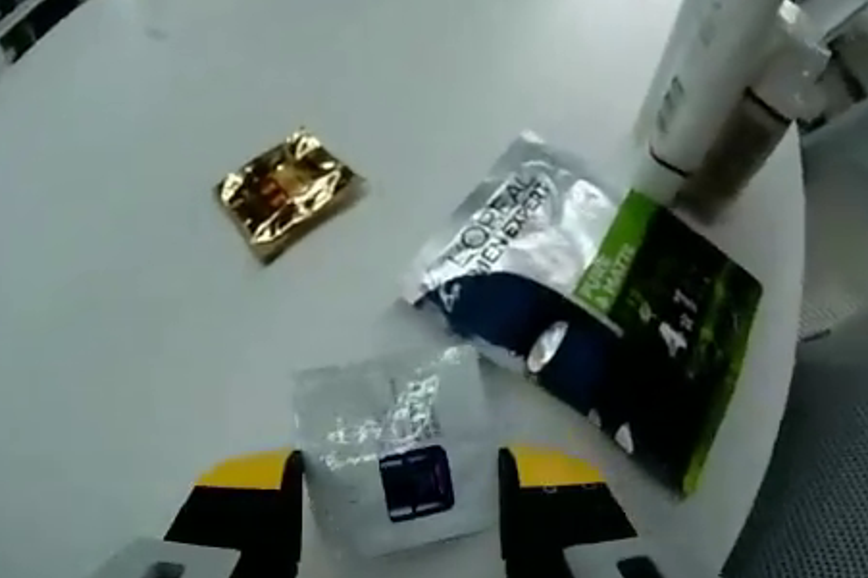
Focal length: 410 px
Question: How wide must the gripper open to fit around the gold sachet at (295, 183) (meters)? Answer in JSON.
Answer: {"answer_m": 0.061}

